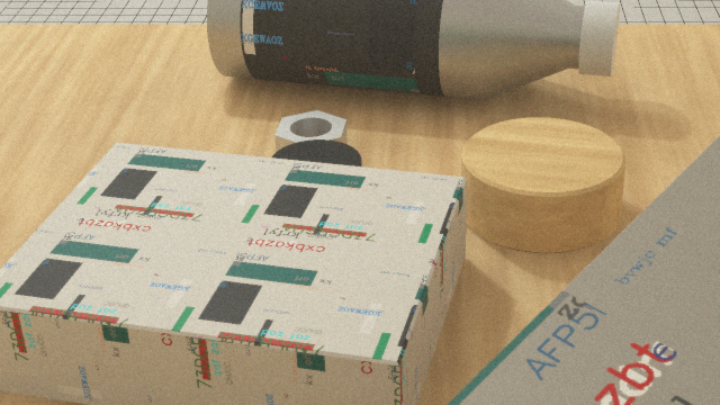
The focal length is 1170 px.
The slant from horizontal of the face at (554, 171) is 0 deg.
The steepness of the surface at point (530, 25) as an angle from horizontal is 61 deg.
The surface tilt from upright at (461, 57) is 1 deg.
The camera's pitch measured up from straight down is 59 deg.
